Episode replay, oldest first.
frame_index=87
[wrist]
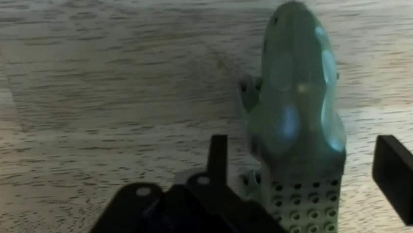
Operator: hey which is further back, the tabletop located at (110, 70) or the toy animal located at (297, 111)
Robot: tabletop
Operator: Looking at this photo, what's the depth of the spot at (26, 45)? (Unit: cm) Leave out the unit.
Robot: 17.6
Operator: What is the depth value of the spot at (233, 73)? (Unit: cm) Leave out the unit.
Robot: 18.3
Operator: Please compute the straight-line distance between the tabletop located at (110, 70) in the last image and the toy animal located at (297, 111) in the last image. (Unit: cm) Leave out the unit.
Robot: 9.5
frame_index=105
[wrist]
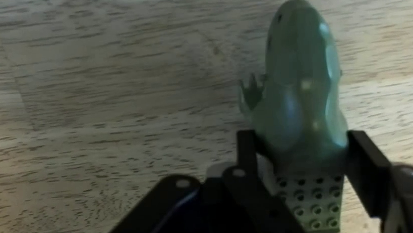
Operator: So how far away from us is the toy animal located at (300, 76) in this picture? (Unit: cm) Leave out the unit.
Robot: 13.8
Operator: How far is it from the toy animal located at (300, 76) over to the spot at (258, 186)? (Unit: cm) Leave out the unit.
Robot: 4.7
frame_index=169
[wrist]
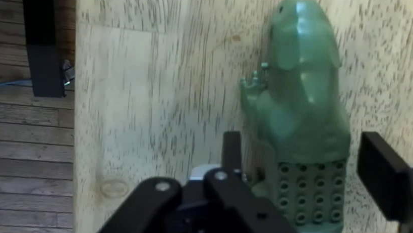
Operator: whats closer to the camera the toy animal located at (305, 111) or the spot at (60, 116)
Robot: toy animal located at (305, 111)
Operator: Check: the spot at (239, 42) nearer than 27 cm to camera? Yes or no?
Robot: yes
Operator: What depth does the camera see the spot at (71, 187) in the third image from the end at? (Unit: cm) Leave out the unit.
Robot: 21.0
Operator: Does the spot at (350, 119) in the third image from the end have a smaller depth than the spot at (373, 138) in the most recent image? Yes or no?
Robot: no
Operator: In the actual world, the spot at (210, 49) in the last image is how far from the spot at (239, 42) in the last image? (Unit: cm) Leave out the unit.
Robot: 1.5
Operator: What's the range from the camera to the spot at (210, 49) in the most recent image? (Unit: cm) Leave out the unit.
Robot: 18.6
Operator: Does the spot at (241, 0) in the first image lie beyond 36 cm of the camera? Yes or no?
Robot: no
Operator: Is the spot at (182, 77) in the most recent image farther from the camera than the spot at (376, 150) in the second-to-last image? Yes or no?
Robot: yes
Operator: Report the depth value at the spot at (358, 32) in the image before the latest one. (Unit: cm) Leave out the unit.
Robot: 18.3
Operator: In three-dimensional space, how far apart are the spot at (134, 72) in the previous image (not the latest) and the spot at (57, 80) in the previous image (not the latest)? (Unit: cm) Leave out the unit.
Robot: 3.8
